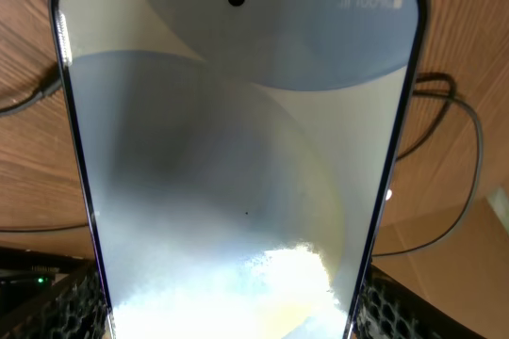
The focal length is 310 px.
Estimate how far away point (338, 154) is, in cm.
7.3
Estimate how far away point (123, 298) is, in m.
0.091
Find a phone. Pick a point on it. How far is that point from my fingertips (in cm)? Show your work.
Where the fingertips would meet: pixel (233, 278), depth ≈ 9.5 cm
Phone: pixel (238, 95), depth ≈ 6.8 cm
Ahead = object depth − fingertip depth = 6.8 − 9.5 = -2.7 cm
Right of the fingertips ≈ 0.1 cm
Down from the fingertips ≈ -5.0 cm
Straight-line distance = √(ahead² + right² + down²) = √((-2.7)² + 0.1² + (-5.0)²) = 5.7 cm
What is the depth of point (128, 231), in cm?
8.2
